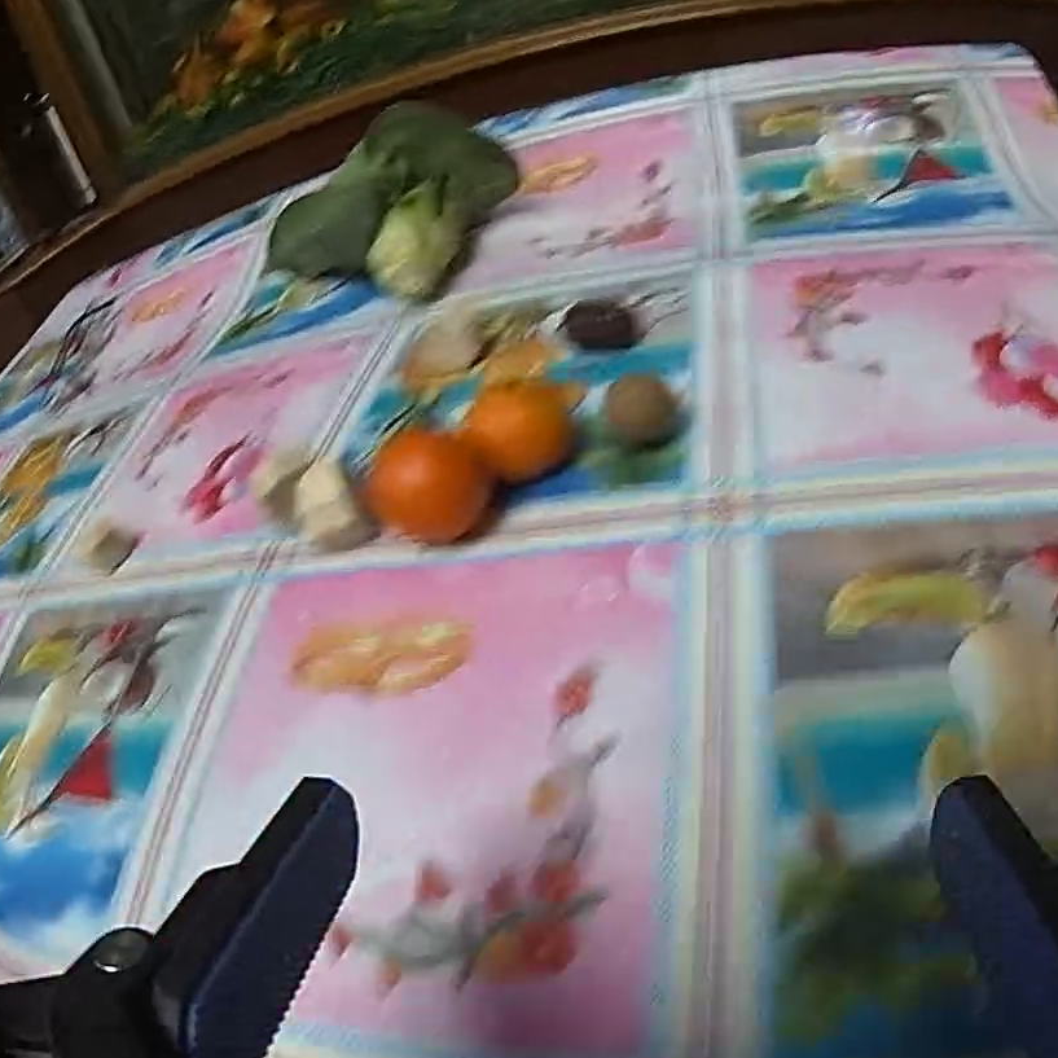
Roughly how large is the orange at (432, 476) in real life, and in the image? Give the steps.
True span ≈ 2.8 cm
Edges: (408, 535), (450, 436)
Apparent span = √((450 - 408)² + (535 - 436)²) = 108 px
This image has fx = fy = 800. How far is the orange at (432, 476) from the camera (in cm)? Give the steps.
Distance = focal length × true span / apparent span = 800 × 2.8 / 108 = 20.7 cm
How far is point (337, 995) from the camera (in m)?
0.136
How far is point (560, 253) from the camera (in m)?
0.331
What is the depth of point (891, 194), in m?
0.309
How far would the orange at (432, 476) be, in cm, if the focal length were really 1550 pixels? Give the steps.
Distance = focal length × true span / apparent span = 1550 × 2.8 / 108 = 40.2 cm
